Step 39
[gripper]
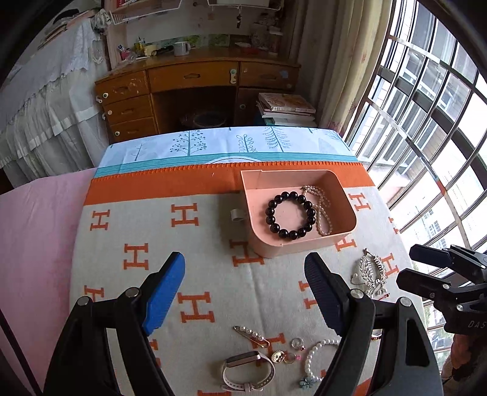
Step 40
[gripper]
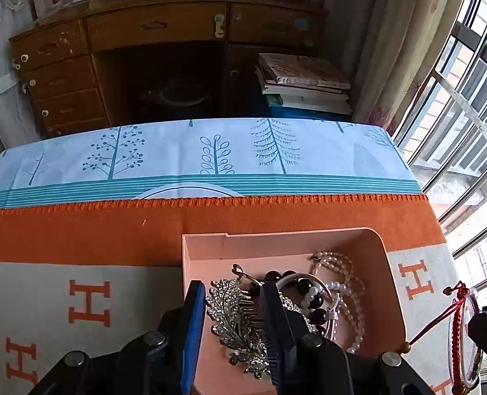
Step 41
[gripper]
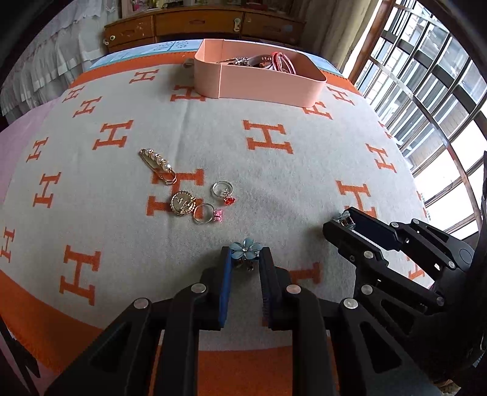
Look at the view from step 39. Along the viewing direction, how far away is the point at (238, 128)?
44.6cm

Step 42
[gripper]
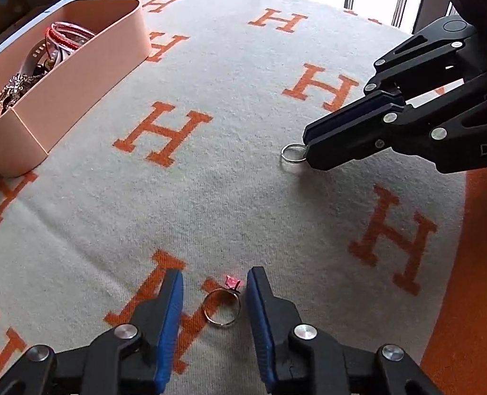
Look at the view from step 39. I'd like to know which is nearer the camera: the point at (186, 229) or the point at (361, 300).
the point at (361, 300)

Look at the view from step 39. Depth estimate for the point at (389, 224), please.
31.2cm

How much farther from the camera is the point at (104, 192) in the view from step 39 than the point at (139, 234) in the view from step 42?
16.9cm

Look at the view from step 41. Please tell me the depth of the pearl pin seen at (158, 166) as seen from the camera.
14.9cm

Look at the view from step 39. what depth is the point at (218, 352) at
18.7cm

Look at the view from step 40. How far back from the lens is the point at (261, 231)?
26.0cm

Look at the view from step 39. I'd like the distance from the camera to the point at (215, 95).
113.4cm

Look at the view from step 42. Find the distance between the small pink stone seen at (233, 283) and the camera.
12.6cm

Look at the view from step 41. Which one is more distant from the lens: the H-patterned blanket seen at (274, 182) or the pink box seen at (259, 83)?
the pink box

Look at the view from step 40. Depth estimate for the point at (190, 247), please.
21.1cm

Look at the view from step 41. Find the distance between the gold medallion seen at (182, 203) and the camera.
13.6cm

